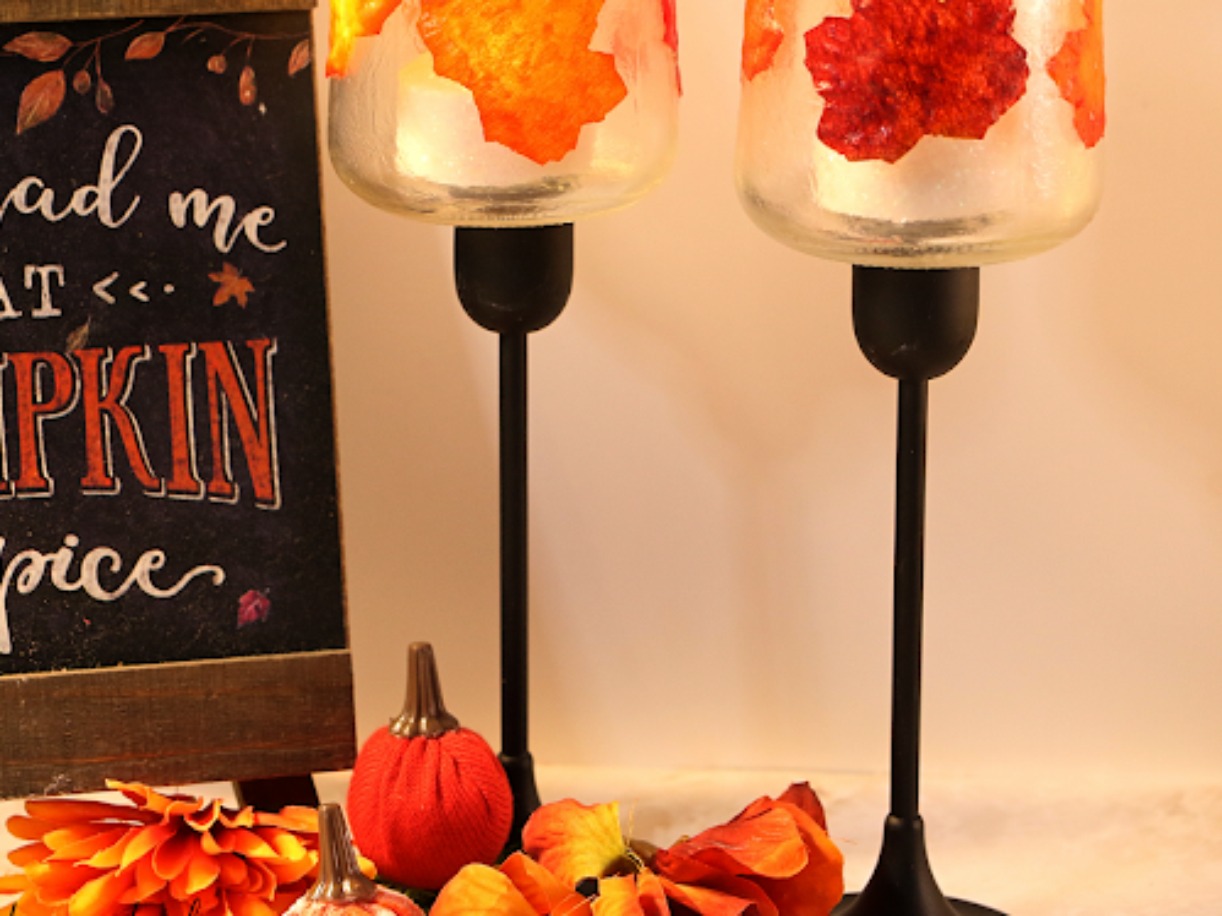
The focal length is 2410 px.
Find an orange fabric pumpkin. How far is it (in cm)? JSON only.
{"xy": [427, 789], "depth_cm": 50.4}
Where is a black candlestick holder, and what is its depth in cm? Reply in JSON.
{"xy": [515, 312], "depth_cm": 51.9}
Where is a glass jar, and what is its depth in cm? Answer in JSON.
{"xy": [924, 47], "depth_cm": 46.4}
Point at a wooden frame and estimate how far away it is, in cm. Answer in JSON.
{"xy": [1, 706], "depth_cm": 52.3}
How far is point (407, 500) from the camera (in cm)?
60.3
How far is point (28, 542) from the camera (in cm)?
52.5
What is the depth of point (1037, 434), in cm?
58.5
